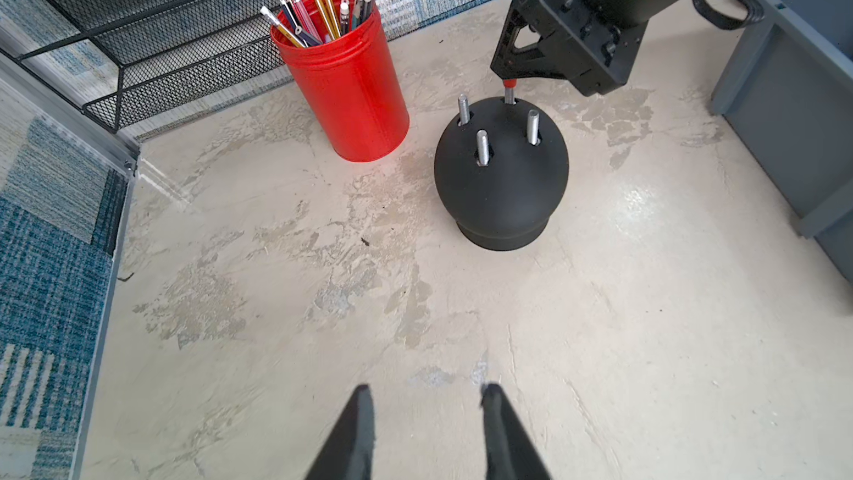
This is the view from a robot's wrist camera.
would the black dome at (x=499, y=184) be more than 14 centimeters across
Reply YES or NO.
NO.
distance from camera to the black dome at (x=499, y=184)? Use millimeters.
I'd say 278 millimeters.
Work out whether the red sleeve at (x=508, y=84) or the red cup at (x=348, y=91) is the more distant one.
Farther: the red cup
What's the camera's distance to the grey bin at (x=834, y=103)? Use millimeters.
Approximately 270 millimeters.
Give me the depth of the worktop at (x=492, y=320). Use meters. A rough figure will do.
Depth: 0.32 meters.
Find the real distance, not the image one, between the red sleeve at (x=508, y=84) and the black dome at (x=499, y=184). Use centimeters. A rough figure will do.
It's about 7 centimeters.
